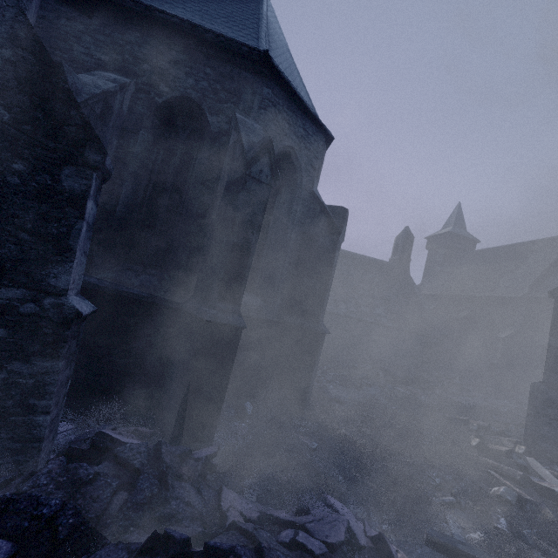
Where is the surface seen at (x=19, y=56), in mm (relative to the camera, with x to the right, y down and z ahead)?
(-2642, -2269, 2842)

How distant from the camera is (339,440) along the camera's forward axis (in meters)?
5.81

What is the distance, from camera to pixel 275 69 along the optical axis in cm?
580

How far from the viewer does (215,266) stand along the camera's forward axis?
178 inches

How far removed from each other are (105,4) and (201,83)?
2.06 m

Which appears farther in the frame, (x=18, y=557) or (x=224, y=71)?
(x=224, y=71)

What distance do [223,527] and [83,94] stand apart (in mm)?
6018

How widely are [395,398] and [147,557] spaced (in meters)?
9.90

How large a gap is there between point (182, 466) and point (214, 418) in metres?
0.73

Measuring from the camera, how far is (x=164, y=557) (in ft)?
7.31

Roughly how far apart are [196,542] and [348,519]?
2.06 metres

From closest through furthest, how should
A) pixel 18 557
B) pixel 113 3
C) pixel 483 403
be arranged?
pixel 18 557
pixel 113 3
pixel 483 403

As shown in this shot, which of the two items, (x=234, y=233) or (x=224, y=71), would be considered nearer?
(x=234, y=233)

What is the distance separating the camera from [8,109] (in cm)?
282

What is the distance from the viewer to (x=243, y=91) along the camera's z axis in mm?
5855

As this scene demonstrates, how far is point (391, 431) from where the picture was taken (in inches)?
277

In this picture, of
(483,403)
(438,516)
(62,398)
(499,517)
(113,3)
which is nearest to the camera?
(62,398)

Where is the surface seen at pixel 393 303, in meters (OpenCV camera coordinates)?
(9.55, 2.07, 23.23)

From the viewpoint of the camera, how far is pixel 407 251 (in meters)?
27.9

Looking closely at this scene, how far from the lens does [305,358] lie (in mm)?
6773

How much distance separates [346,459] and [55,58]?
9.10m

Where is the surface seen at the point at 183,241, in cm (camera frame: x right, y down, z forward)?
(-191, -76, 558)

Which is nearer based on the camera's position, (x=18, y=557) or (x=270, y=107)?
(x=18, y=557)
